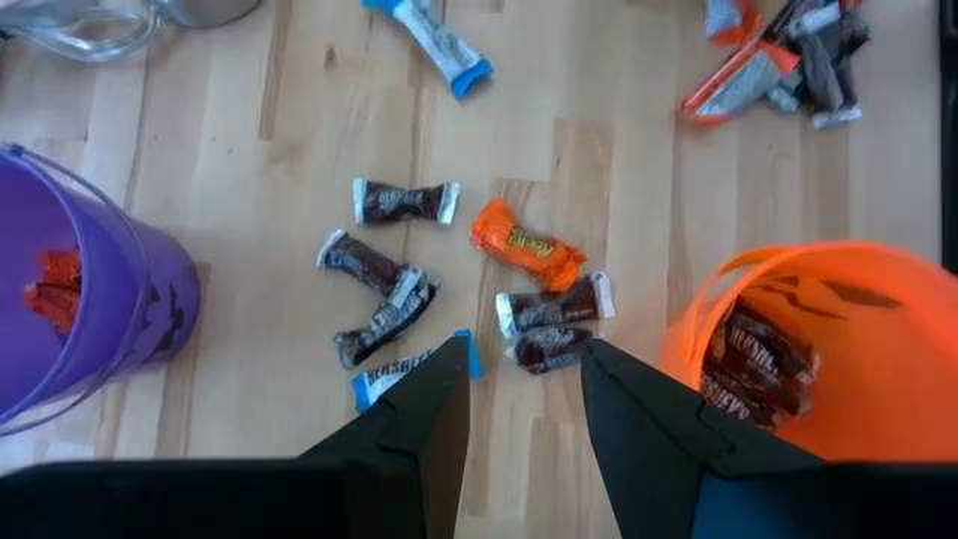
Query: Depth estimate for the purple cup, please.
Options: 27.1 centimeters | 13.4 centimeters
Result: 27.1 centimeters
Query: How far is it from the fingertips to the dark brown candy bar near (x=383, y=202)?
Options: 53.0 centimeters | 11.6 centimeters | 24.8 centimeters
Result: 24.8 centimeters
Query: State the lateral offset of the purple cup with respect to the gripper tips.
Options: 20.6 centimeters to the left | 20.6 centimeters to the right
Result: 20.6 centimeters to the left
